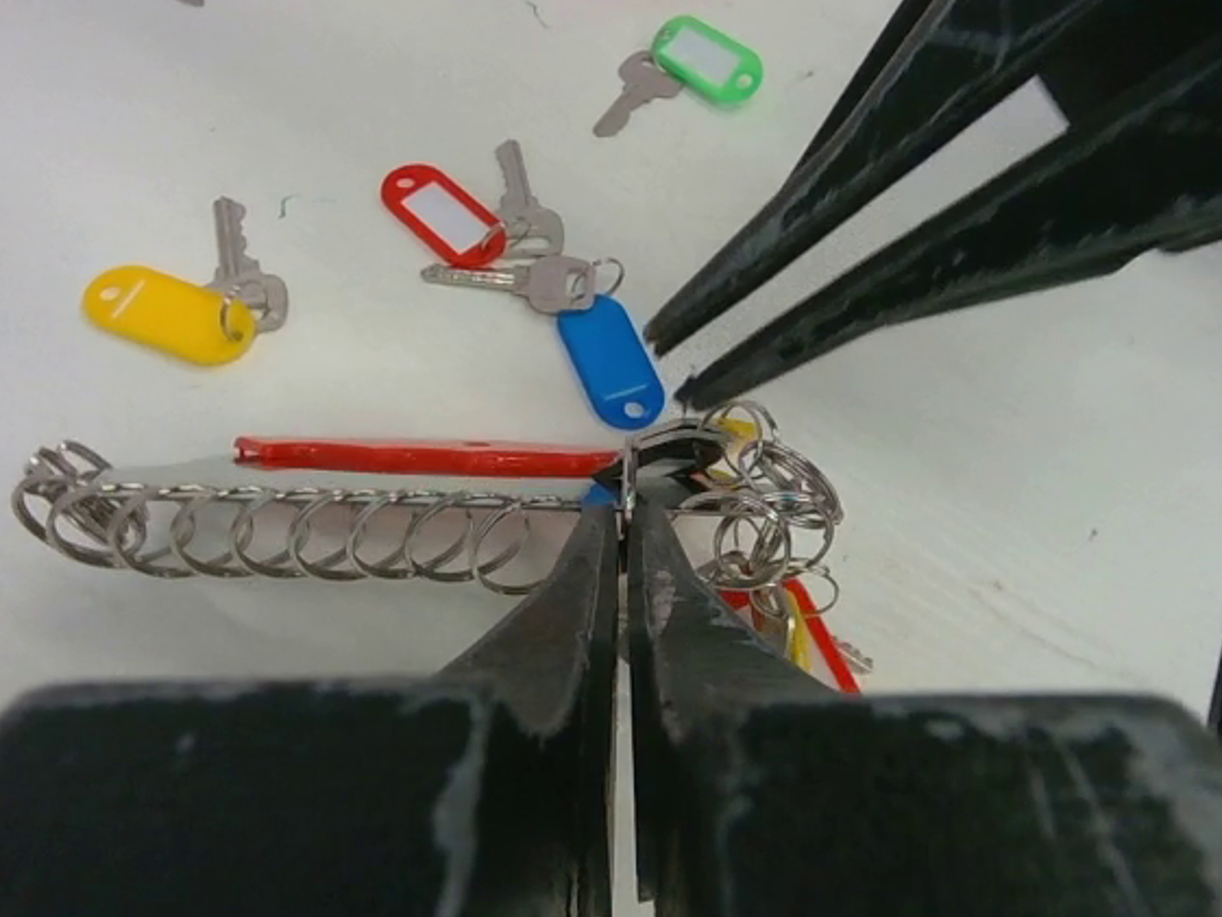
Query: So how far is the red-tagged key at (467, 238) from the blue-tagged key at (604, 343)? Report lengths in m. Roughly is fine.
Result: roughly 0.06 meters
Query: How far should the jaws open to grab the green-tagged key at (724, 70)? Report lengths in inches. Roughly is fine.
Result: roughly 1 inch
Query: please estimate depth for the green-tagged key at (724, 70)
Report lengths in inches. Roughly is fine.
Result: roughly 13 inches
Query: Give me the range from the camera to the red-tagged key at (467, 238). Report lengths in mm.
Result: roughly 266 millimeters
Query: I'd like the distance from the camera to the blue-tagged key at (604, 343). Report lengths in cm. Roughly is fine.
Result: roughly 26 centimeters
